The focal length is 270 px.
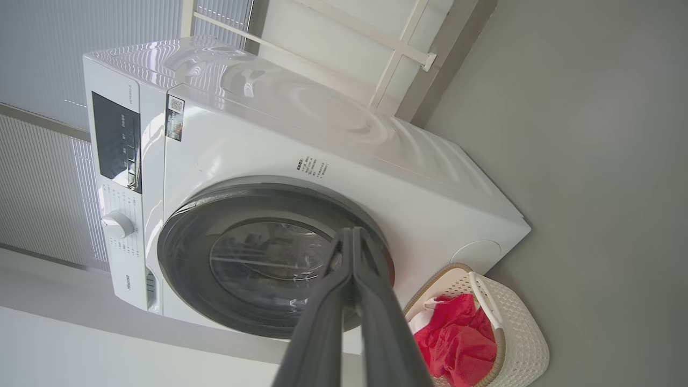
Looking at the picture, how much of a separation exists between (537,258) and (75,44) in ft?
6.28

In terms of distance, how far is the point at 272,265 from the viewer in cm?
60.7

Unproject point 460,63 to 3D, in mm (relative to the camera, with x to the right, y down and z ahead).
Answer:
(479, -611, 1051)

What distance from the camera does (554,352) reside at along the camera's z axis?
433 millimetres

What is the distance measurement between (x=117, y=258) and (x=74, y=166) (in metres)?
1.33

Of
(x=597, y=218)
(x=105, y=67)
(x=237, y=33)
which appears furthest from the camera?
(x=237, y=33)

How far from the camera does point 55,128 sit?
4.227 feet

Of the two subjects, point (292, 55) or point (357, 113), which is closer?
point (357, 113)

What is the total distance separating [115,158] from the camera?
441 millimetres

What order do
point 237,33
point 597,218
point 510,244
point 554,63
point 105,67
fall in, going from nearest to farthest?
point 105,67 < point 597,218 < point 510,244 < point 554,63 < point 237,33

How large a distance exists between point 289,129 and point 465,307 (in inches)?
19.91

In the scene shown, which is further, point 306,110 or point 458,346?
point 306,110

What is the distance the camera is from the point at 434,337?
56.0 centimetres

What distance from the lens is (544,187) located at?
550 millimetres

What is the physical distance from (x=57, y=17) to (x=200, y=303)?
1486mm

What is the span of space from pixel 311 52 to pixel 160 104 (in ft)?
3.31

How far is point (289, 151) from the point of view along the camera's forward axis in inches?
16.69

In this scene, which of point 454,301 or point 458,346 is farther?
point 454,301

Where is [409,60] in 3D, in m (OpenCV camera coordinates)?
(0.309, -0.707, 1.198)

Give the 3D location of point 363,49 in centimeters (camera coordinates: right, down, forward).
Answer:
(9.7, -75.1, 119.1)

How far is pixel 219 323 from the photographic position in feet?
2.06

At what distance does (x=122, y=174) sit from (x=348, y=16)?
108.4 centimetres

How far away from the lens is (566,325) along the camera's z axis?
431mm
